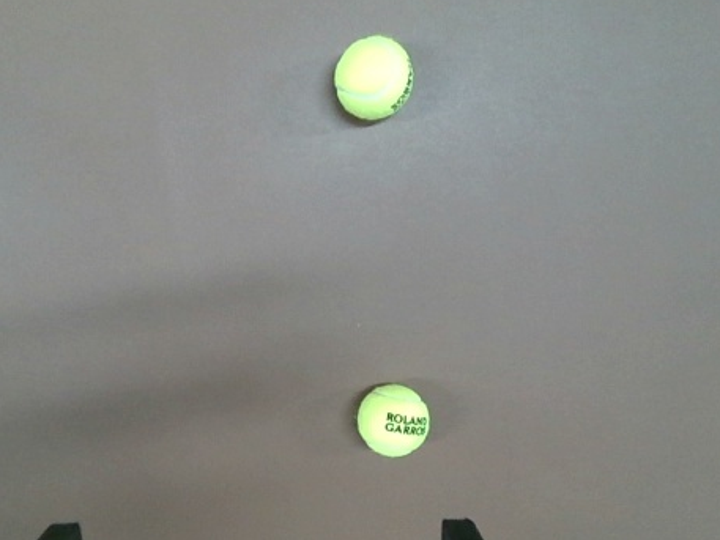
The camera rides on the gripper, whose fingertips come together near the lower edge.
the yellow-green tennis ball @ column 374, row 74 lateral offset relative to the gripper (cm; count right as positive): 7.3
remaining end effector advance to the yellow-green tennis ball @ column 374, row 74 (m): 0.363
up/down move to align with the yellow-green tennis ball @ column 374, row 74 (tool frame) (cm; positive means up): 21.2
